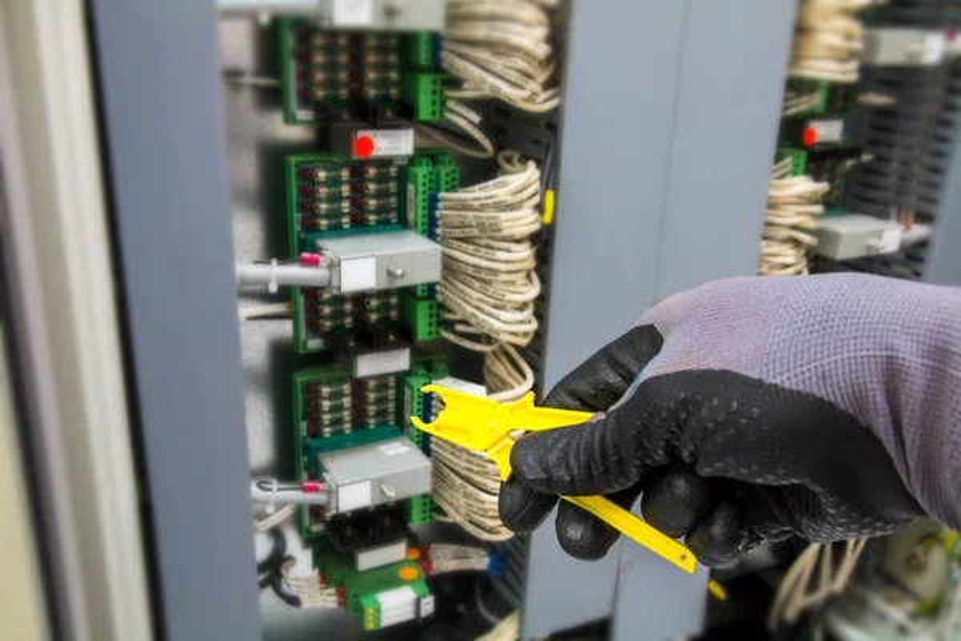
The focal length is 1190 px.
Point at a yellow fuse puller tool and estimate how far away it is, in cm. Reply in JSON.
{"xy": [526, 417], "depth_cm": 74.2}
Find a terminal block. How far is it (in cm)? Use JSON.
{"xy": [337, 72], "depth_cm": 94.2}
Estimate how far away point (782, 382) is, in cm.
65.2
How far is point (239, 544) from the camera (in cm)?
91.8
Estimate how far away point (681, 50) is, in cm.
94.8
